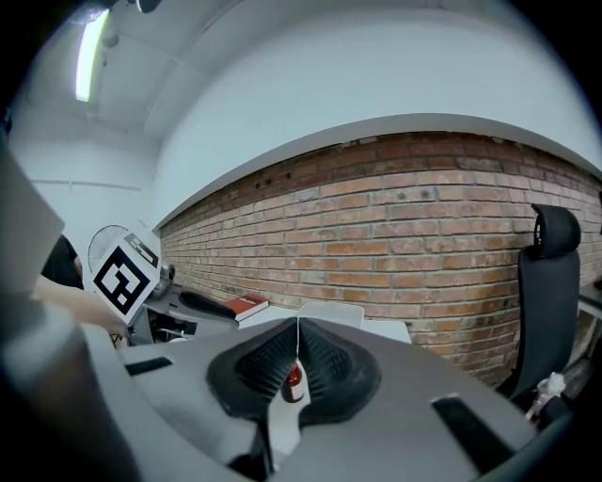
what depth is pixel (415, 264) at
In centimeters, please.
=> 39.9 cm
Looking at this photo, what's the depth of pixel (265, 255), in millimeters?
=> 668 mm
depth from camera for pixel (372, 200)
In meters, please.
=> 0.457 m
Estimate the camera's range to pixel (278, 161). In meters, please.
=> 0.562 m
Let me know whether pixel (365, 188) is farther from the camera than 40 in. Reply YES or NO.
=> NO
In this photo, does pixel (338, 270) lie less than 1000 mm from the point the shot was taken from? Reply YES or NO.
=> YES
